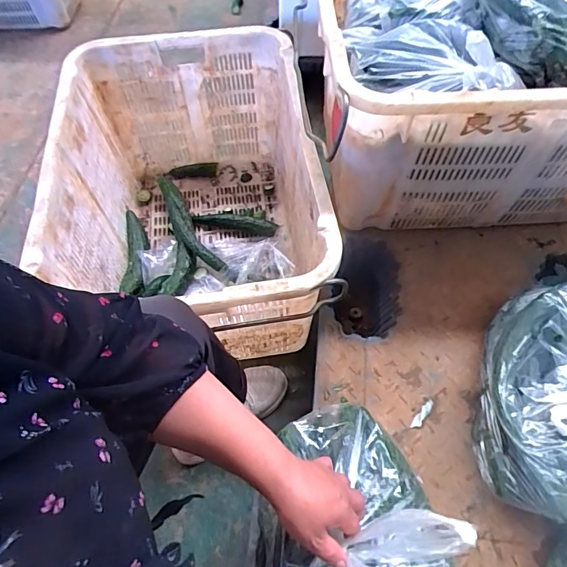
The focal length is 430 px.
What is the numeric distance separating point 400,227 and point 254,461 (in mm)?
627

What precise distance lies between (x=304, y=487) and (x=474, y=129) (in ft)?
1.859

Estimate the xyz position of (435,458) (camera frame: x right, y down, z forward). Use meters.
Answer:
(0.242, 0.278, 0.691)

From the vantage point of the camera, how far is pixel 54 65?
1.385 meters

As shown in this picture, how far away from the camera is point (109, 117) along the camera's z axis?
3.360 feet

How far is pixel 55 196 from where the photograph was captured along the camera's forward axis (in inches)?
28.19

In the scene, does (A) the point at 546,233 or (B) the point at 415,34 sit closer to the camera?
(B) the point at 415,34

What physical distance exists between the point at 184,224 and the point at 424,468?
0.708 metres

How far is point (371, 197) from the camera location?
2.701ft

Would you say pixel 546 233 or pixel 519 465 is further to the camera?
pixel 546 233

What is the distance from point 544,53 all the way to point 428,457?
24.93 inches

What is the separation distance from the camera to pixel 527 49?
25.15 inches

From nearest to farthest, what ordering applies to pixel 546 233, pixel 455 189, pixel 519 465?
pixel 519 465, pixel 455 189, pixel 546 233

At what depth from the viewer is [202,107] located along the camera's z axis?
105.9 cm

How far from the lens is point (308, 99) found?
1.272 metres

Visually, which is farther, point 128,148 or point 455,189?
point 128,148

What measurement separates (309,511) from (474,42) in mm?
593

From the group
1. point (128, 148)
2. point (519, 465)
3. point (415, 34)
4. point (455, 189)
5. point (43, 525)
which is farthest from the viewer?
point (128, 148)

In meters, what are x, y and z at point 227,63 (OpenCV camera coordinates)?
(-0.125, -0.495, 0.975)

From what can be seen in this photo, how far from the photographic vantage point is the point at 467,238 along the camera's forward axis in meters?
0.919

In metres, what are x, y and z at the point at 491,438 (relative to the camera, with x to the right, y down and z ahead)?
(0.310, 0.230, 0.646)

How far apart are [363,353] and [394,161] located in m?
0.339

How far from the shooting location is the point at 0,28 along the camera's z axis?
4.666ft
